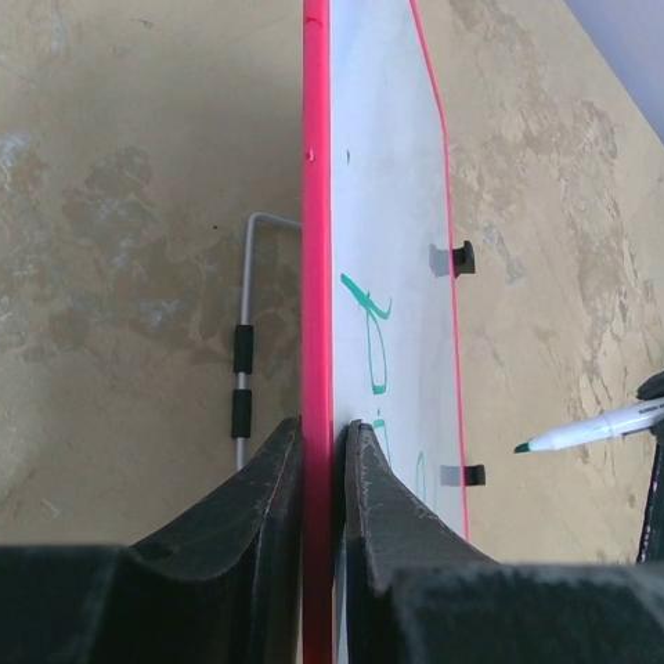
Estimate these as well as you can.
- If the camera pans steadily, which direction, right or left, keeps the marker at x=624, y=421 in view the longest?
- Right.
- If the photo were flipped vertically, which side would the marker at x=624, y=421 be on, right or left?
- Right.
